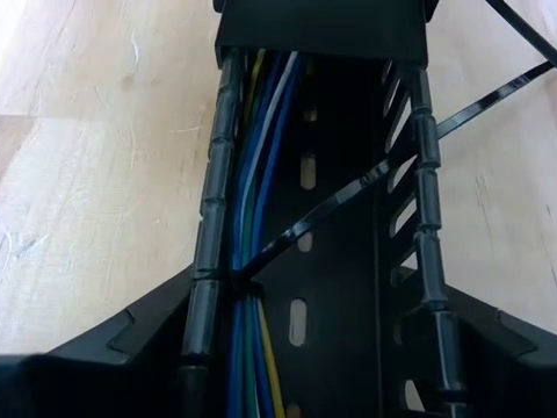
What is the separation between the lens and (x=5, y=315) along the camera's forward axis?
0.102 metres

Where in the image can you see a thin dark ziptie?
(243, 274)

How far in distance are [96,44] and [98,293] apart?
99 millimetres

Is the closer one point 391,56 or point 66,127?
point 391,56

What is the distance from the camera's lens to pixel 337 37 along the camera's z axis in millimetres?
85

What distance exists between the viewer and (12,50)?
14.2 cm

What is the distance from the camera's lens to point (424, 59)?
87mm

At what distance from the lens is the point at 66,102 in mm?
133

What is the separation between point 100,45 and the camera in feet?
0.475

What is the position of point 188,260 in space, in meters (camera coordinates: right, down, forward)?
(-0.027, 0.016, 0.112)

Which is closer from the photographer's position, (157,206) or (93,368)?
(93,368)

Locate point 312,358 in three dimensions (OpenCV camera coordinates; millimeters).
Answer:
(9, 39, 98)

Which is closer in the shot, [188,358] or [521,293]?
[188,358]

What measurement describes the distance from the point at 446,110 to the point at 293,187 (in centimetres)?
6.9

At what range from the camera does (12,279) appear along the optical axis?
107mm

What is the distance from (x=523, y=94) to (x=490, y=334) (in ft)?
0.392

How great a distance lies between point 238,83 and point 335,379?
0.078 meters

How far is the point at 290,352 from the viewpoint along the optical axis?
0.323ft
